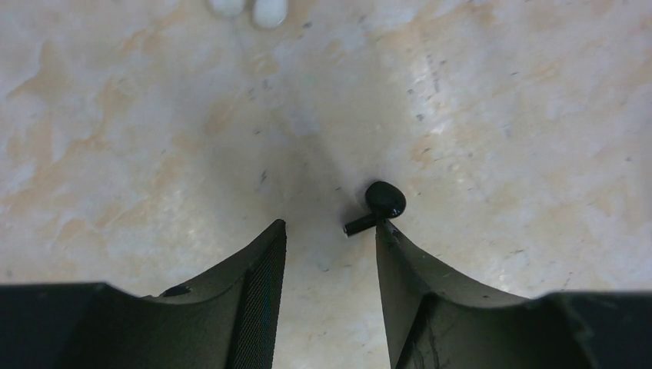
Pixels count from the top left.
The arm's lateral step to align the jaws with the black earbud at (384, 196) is 24 mm right.
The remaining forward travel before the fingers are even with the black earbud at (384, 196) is 11 mm.
